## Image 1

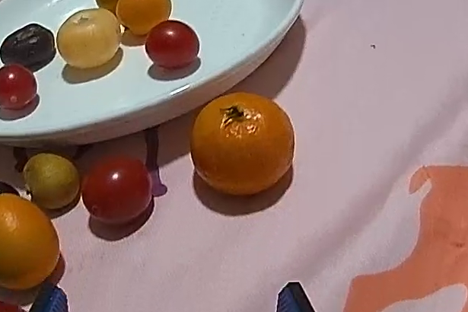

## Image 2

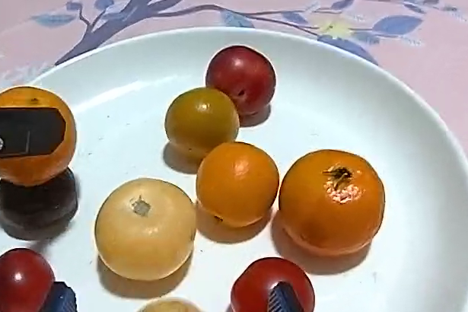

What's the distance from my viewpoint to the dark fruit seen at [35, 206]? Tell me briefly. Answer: The camera is 213 mm from the dark fruit seen at [35, 206].
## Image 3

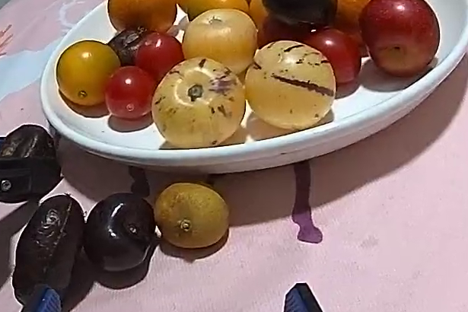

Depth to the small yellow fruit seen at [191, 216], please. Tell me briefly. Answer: I'd estimate 174 mm.
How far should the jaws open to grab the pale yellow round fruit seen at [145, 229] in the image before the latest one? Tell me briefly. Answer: Probably around 42 mm.
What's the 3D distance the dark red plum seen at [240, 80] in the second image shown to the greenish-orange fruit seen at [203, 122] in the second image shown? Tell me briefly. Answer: It's about 37 mm.
